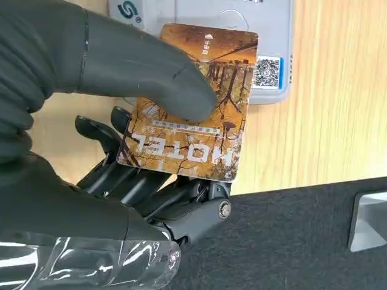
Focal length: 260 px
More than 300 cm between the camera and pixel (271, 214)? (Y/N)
N.

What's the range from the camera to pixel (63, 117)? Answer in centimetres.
20.2 cm, roughly.

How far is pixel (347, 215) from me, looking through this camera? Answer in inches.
About 53.1 in from the camera.

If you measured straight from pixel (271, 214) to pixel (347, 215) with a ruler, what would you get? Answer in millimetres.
Estimated: 506 mm.

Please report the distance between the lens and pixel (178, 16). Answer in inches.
6.5 in.

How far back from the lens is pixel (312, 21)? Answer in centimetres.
22.4 cm.

